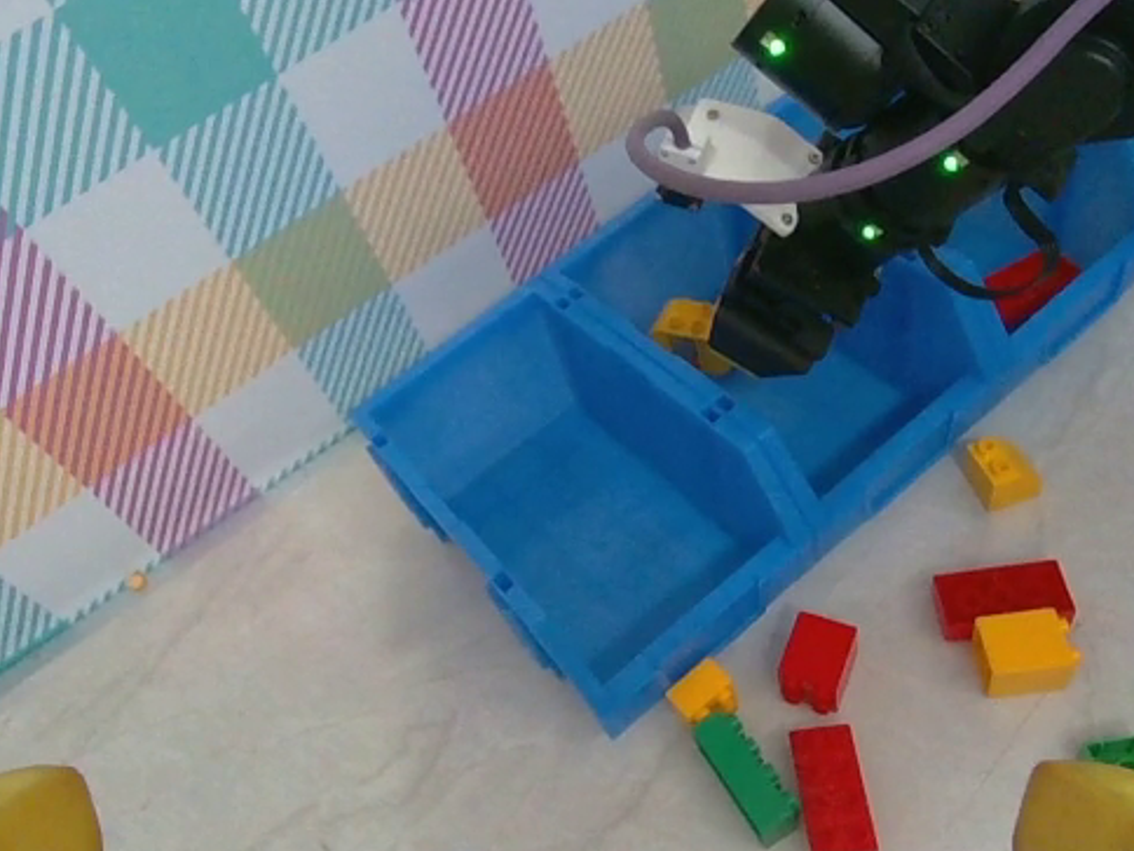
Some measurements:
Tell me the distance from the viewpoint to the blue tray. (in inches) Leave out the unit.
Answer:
23.9
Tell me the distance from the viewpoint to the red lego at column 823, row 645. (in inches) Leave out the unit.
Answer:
19.1
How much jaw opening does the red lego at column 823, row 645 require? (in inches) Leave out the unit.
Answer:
1.3
